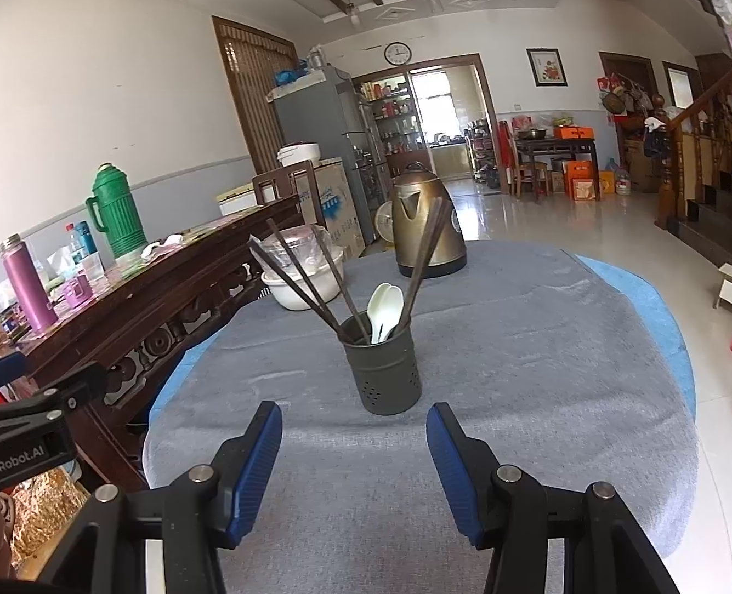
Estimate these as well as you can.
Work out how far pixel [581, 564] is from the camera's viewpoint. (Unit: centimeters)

5.1 cm

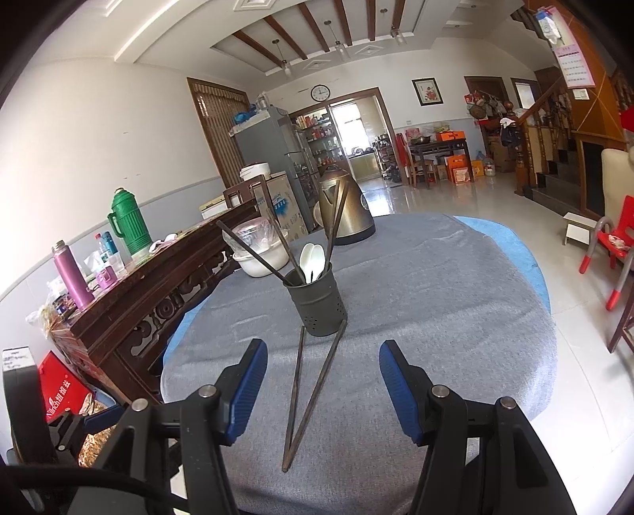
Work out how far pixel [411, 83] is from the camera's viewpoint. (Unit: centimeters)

319.4 cm

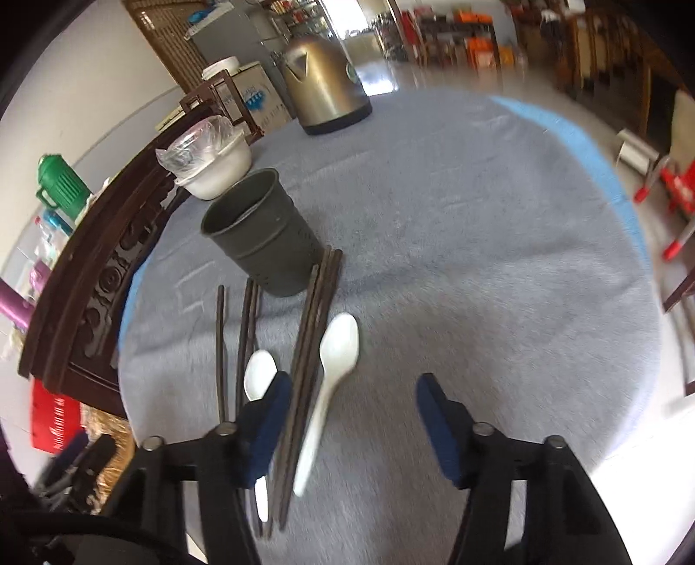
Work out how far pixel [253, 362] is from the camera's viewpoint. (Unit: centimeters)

21.9 cm

